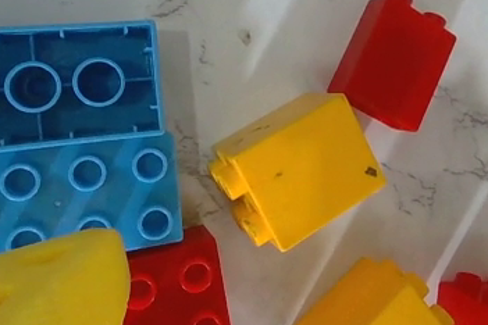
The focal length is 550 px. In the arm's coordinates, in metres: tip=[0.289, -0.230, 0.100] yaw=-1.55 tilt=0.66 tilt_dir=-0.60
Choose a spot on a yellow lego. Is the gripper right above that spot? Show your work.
Yellow lego: pixel (302, 165)
Spot straight below the gripper: (227, 197)
Gap right in the image ~ 0.020 m
Gap up in the image ~ 0.009 m
Image right, in the arm's axes = (cos(yaw), sin(yaw)) = (cos(-1.55), sin(-1.55)) = (0.021, -1.000)
Image up, in the arm's axes = (-sin(yaw), cos(yaw)) = (1.000, 0.021)
Move = gap right * image right + gap up * image up = 0.020 * (0.021, -1.000) + 0.009 * (1.000, 0.021) = (0.009, -0.020) m
Target = tip + move = (0.289, -0.230) + (0.009, -0.020) = (0.298, -0.250) m
Length of the move = sqrt(0.009**2 + (-0.020)**2) = 0.022 m
Lined up (within 0.02 m)? 0.022 >= 0.02, so no
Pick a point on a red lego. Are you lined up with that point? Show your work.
Red lego: pixel (396, 52)
Spot straight below the gripper: (227, 197)
Gap right in the image ~ 0.061 m
Gap up in the image ~ 0.044 m
Image right, in the arm's axes = (cos(yaw), sin(yaw)) = (cos(-1.55), sin(-1.55)) = (0.021, -1.000)
Image up, in the arm's axes = (-sin(yaw), cos(yaw)) = (1.000, 0.021)
Move = gap right * image right + gap up * image up = 0.061 * (0.021, -1.000) + 0.044 * (1.000, 0.021) = (0.045, -0.060) m
Target = tip + move = (0.289, -0.230) + (0.045, -0.060) = (0.334, -0.290) m
Length of the move = sqrt(0.045**2 + (-0.060)**2) = 0.075 m
Lined up (within 0.02 m)? 0.075 >= 0.02, so no
